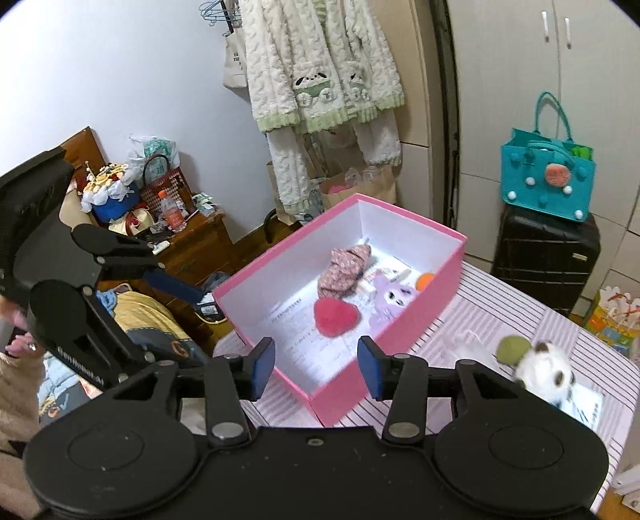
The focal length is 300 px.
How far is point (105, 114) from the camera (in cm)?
86.0
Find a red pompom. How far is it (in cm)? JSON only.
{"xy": [336, 317], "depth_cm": 39.3}
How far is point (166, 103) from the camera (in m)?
1.022
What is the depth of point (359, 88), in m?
0.863
